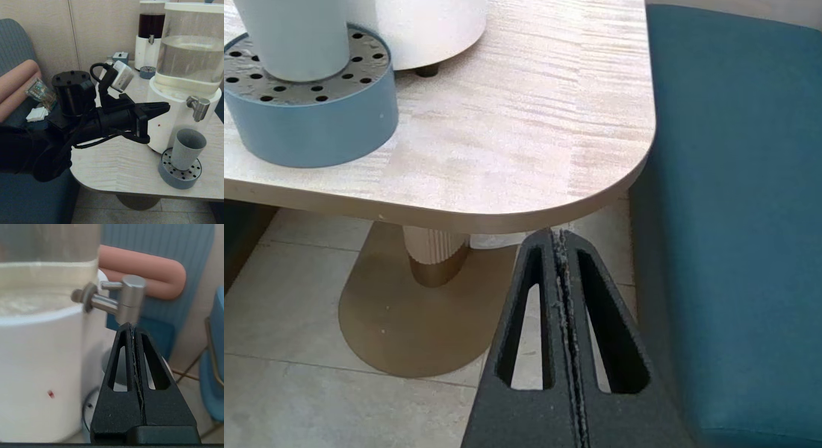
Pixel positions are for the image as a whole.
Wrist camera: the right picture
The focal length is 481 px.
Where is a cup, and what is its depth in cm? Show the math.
Pixel: (289, 33)
Edge pixels: (252, 38), (347, 38)
Size in pixels = 347 - 252 = 95 px
Real size ≈ 6.0 cm
Distance = focal length * real size / size in pixels = 481 * 6.0 / 95 = 30.4 cm
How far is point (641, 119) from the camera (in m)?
0.389
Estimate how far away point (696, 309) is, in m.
0.653
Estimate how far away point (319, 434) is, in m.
0.945
